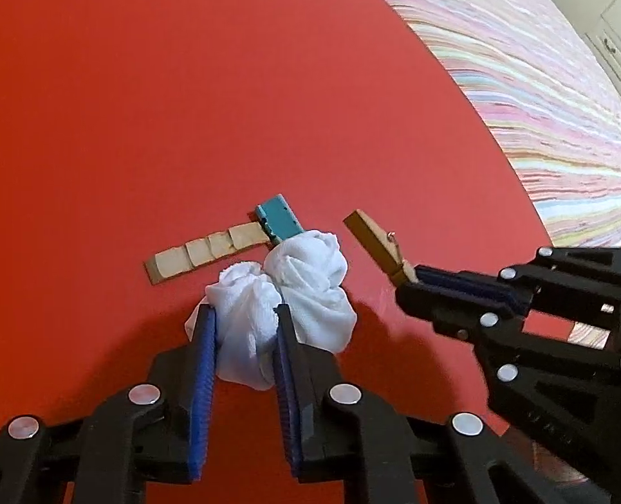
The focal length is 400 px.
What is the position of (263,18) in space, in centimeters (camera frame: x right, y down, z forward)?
(-3.1, -18.1, 26.7)

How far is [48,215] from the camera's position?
0.149 m

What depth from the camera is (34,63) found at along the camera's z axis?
0.171 metres

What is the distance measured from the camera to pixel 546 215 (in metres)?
0.444

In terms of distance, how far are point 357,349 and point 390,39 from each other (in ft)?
0.952

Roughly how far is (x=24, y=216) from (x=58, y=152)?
3.9cm

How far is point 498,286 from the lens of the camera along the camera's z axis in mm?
160

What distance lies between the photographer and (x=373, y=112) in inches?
10.61

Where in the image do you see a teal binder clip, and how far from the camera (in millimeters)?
(278, 219), 192 millimeters

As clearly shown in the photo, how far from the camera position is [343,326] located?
0.136 meters

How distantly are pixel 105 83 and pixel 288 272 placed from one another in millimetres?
157

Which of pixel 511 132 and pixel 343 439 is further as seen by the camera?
pixel 511 132

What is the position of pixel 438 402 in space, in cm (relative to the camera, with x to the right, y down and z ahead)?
(7.2, 8.2, 19.9)

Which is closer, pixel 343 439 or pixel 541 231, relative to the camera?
pixel 343 439

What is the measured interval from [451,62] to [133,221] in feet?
1.669

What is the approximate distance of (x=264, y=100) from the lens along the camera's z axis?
23.0 centimetres

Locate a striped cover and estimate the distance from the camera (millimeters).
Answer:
(495,31), 683 millimeters

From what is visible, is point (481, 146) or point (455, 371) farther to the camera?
point (481, 146)

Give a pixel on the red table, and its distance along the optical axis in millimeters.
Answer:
(46, 108), 165 millimeters

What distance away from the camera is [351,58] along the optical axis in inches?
11.39

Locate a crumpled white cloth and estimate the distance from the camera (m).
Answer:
(302,288), 0.133 m
